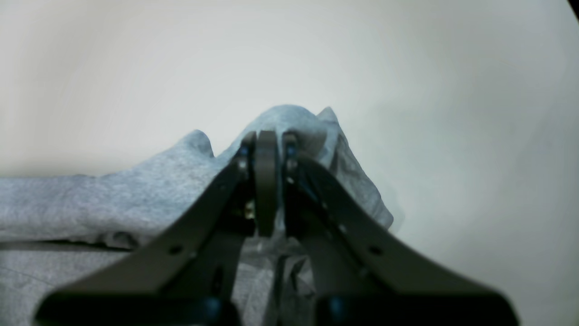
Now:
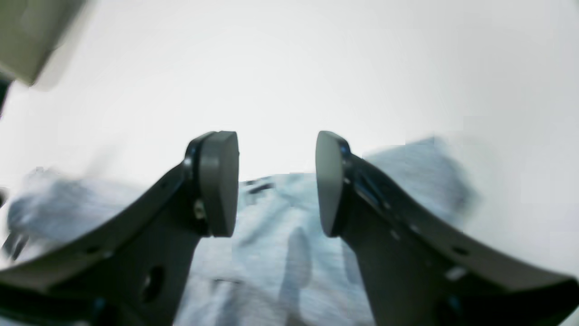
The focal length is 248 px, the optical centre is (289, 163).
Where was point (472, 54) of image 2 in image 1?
[399, 66]
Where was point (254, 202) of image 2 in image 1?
hidden
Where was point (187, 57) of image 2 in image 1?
[80, 53]
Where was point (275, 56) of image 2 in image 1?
[192, 57]
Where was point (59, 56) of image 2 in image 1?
out of view
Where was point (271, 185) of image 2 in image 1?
hidden
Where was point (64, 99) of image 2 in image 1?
out of view
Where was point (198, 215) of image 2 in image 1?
on the gripper
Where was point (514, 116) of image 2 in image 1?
[436, 132]
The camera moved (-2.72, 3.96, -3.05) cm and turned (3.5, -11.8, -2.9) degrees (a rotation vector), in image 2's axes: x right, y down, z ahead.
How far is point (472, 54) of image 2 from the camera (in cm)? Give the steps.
Same point in image 1: (399, 66)
Lens distortion: small
Without the rotation = (399, 66) rotated by (-3.5, 11.8, 2.9) degrees = (469, 80)
Disparity in y = 80 - 54 = 26 px
Pixels from centre = 80 - 163 = -83 px
Depth = (focal length * move down - pixels from centre * move ahead) / disparity = (248 * 3.96 - (-83) * (-3.05)) / 26 = (982.08 - 253.15) / 26 = 728.93 / 26 = 28.0 cm
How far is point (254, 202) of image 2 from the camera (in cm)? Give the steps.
Same point in image 1: hidden, so can't triangulate
Depth by eye ~ 28.6 cm
